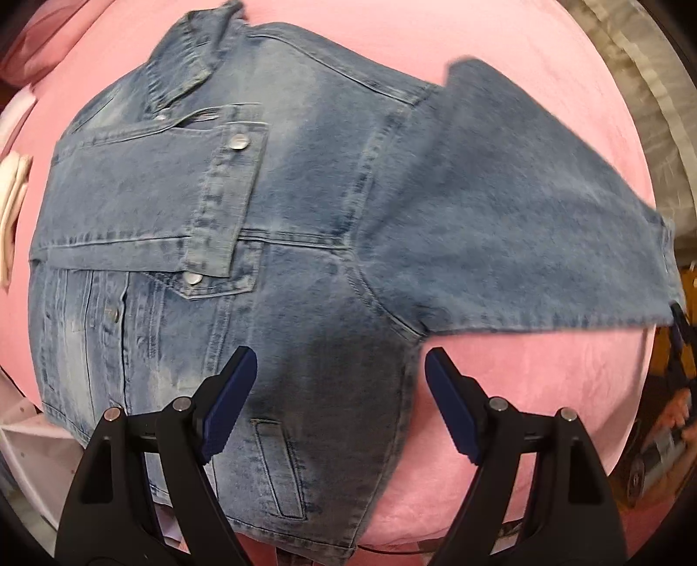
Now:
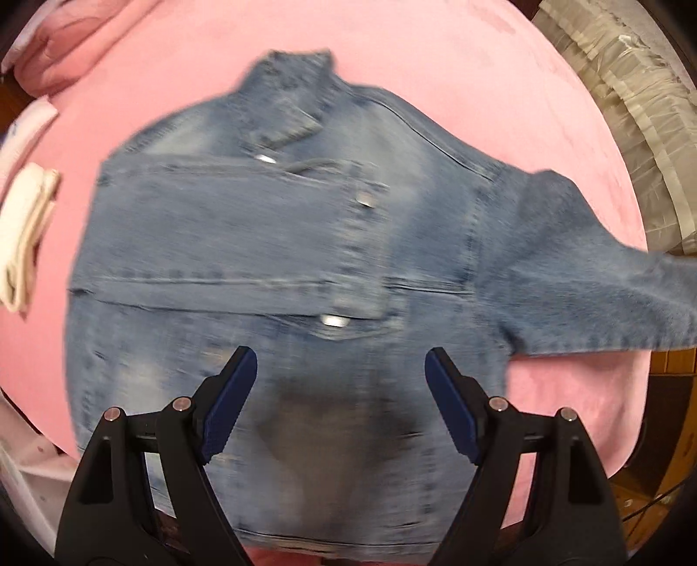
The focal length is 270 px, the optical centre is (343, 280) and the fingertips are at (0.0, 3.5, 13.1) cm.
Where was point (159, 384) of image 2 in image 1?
[81, 338]
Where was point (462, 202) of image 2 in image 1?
[363, 133]
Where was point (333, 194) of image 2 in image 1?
[207, 142]
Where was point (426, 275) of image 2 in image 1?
[291, 225]
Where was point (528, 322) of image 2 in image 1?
[443, 288]
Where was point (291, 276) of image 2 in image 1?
[158, 232]
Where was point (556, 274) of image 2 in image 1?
[482, 228]
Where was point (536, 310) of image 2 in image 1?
[454, 273]
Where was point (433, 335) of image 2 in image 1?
[290, 302]
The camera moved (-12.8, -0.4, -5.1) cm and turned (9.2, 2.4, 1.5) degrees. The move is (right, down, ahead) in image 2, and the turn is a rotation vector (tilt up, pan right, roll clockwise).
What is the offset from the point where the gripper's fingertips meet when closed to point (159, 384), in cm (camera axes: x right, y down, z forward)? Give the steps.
In image 1: (81, 338)
Lens distortion: too large to triangulate
Depth by eye: about 21.7 cm
Right of the camera: about -19.2 cm
Down from the camera: about 10.9 cm
From the fingertips = (right, down, depth) - fingertips = (-19.2, 10.9, 21.7) - (0.0, 3.5, 13.1) = (-19.2, 7.4, 8.6) cm
Between the fingers? no
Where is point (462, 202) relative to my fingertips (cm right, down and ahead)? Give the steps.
In image 1: (363, 133)
Lens distortion: too large to triangulate
Depth by eye: about 26.7 cm
Right of the camera: about 13.1 cm
Down from the camera: about -8.6 cm
From the fingertips = (right, down, depth) - fingertips = (13.1, -8.6, 26.7) - (0.0, 3.5, 13.1) = (13.1, -12.1, 13.6) cm
Between the fingers? no
